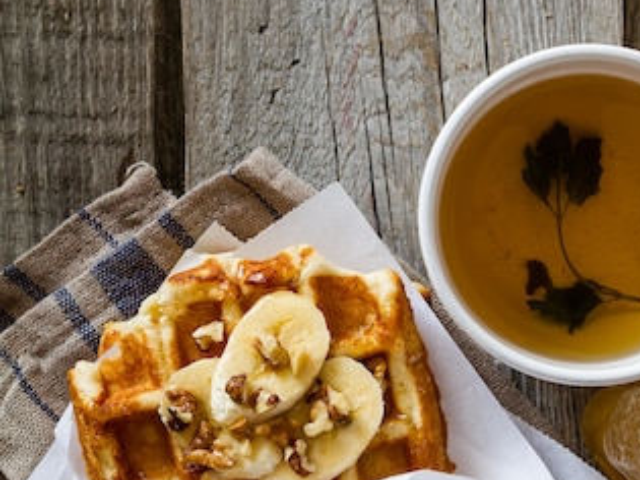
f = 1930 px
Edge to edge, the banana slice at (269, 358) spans 3 cm.
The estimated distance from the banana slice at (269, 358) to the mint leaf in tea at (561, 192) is 10 cm.
